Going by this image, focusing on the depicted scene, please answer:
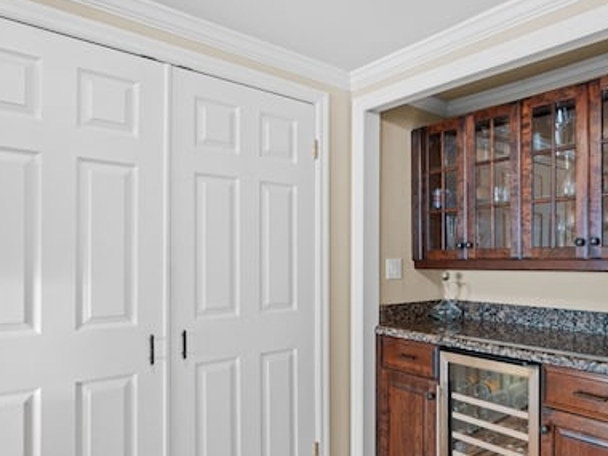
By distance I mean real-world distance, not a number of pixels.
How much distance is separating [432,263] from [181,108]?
157 cm

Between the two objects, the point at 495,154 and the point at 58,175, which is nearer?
the point at 58,175

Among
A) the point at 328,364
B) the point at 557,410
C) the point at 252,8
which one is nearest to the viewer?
the point at 557,410

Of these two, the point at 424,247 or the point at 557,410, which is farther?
the point at 424,247

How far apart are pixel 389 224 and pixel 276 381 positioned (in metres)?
1.11

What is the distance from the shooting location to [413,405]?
2.45 m

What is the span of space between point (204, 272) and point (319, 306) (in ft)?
2.15

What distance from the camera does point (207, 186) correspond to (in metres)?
2.32

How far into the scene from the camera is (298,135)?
2.62 meters

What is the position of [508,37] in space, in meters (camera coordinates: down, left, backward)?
(-0.79, -0.85, -2.05)

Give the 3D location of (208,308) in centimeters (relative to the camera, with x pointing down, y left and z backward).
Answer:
(36, 41, -229)

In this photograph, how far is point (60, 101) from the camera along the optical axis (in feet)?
6.57

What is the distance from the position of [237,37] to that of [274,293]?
1.19m

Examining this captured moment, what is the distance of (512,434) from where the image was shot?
1972 millimetres

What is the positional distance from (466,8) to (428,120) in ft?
3.82

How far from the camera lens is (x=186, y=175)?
7.42 ft

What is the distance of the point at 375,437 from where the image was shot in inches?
106

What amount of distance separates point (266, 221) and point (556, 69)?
172cm

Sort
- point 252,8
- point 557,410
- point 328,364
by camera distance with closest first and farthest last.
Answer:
point 557,410 < point 252,8 < point 328,364

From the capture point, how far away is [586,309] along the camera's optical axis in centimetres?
237

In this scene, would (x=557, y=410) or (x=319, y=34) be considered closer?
(x=557, y=410)

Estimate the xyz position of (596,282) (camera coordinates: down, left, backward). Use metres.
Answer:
(0.27, -1.48, -2.35)

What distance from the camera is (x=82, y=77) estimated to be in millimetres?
2061
